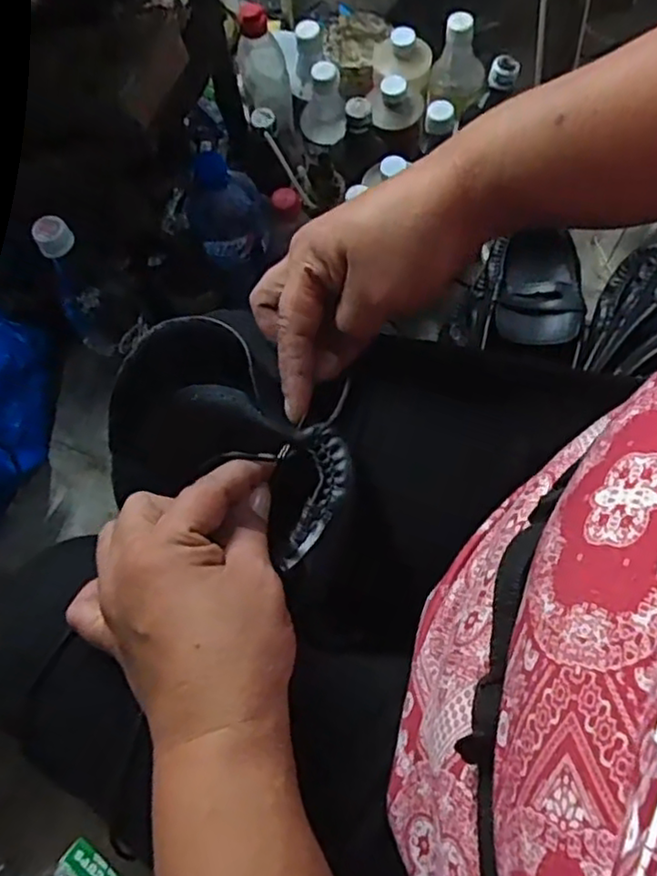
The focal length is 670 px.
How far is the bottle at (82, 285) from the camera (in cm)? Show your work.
Opposite edges: (55, 215), (115, 355)
True size ≈ 15.0 cm
Size in the image = √((115 − 55)² + (355 − 215)²) = 152 px
Distance = focal length × true size ÷ size in the image = 670 × 15.0 ÷ 152 = 66.1 cm
